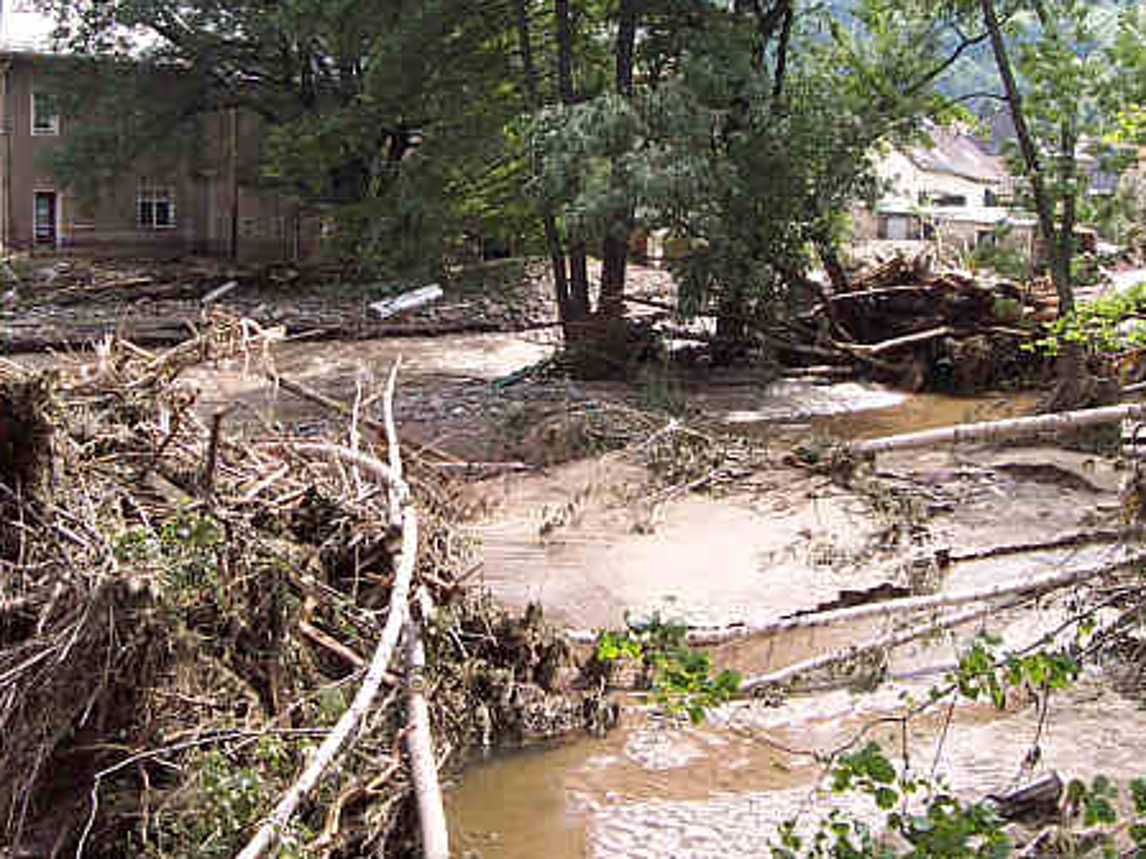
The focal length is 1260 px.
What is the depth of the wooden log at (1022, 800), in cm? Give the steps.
Edges: (995, 809), (1065, 784)
Physical size ≈ 28.3 cm
Apparent size = √((1065 − 995)² + (809 − 784)²) = 74 px
Depth = focal length × physical size ÷ apparent size = 1260 × 28.3 ÷ 74 = 481.9 cm
